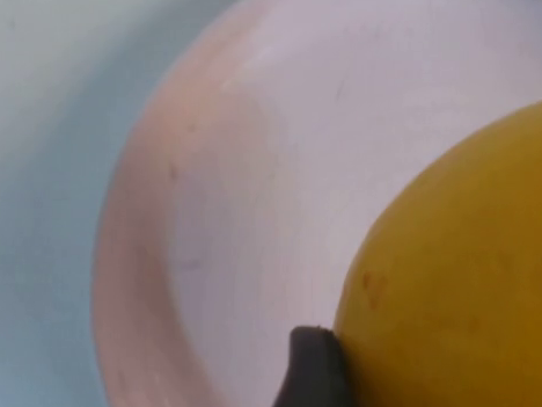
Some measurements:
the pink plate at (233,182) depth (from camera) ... 7.6 inches.
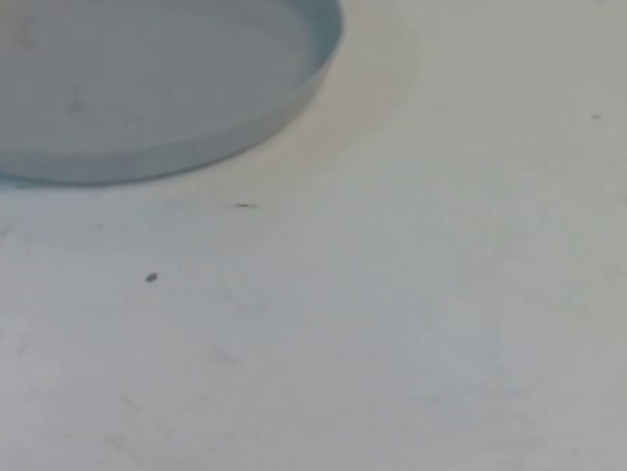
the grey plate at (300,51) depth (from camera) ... 17.9 inches.
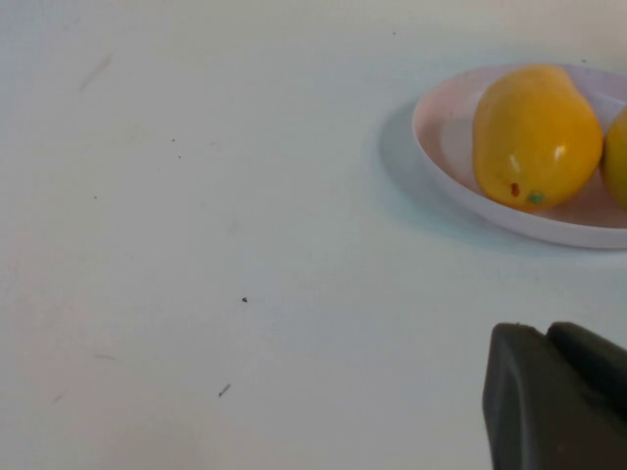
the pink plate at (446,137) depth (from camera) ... 15.3 inches.
